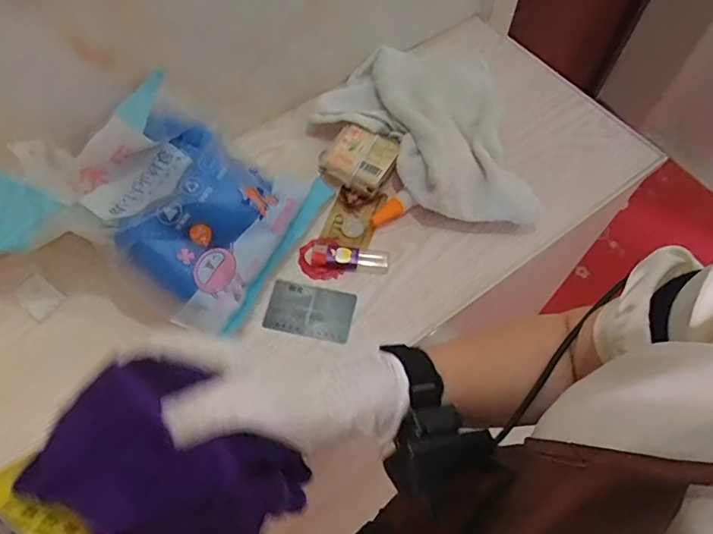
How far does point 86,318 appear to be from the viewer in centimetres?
51.6

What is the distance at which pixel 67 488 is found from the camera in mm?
247

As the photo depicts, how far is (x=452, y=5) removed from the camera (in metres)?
0.88

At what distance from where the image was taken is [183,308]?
0.48 meters

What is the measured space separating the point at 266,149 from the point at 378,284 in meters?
0.23

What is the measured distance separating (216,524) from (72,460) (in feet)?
0.26

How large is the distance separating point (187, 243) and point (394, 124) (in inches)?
10.88

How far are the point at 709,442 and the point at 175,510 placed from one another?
0.24 meters

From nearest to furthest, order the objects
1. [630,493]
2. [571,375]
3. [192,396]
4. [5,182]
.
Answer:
[630,493] < [192,396] < [571,375] < [5,182]

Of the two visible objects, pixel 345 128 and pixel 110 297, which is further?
pixel 345 128

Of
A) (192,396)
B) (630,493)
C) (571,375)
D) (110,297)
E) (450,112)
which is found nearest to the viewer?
(630,493)

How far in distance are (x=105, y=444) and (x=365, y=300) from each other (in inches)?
12.29

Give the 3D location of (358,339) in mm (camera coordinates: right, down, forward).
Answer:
(2, 71, 510)

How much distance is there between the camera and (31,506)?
0.25 m

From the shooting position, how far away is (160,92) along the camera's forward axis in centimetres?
50.9

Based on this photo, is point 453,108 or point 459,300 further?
point 453,108

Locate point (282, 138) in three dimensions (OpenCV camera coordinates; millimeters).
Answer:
(-91, -158, 642)

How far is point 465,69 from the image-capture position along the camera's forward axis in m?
0.65

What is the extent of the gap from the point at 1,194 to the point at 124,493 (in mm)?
341

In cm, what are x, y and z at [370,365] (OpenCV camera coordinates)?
(1.0, 6.6, 34.7)

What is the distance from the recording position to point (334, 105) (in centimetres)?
64.2

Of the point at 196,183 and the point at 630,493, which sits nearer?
the point at 630,493

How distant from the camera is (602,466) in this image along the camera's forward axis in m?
0.24
